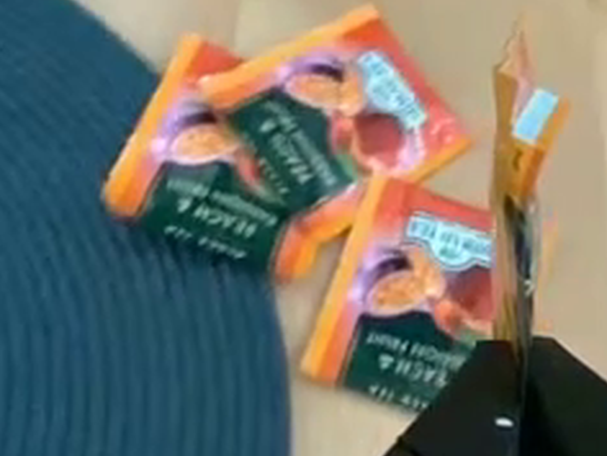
- Tell me how far into the scene the surface at (222, 282) sits, measured from the camera. A rough figure will do.
- 0.26m
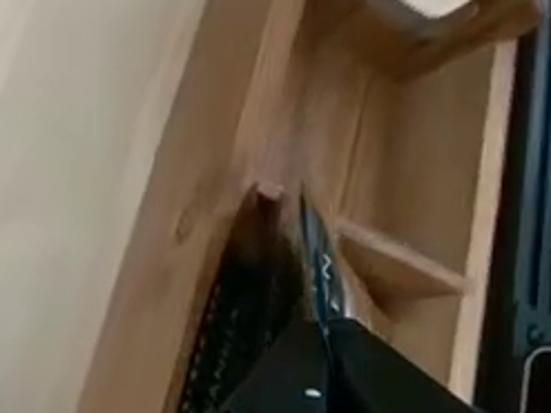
- Tell me how far into the scene the surface at (523, 90) sits, measured from the camera. A rough figure will do.
- 0.29m
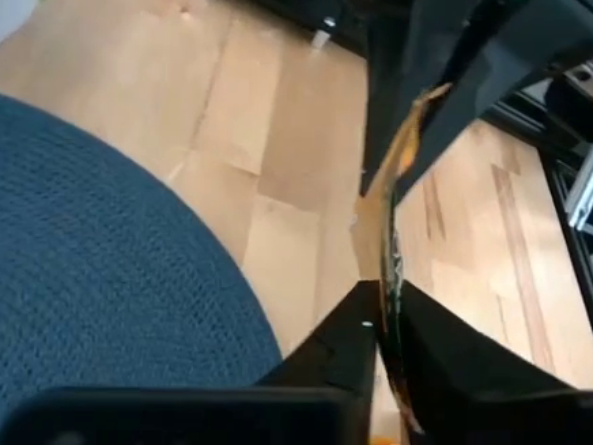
- Tell me how far into the scene the surface at (112, 276) sits, measured from the camera. A rough figure will do.
- 0.23m
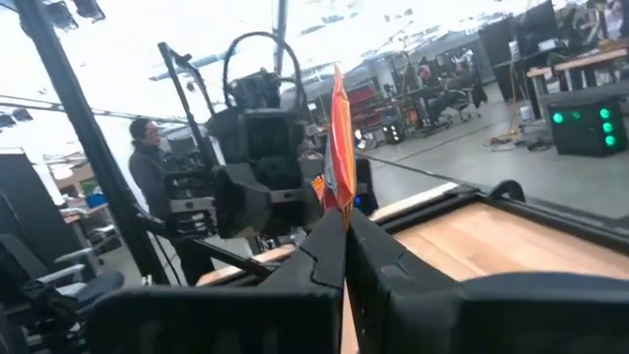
- Tell me how far into the scene the surface at (25, 182) sits, measured from the camera. A rough figure will do.
- 2.55m
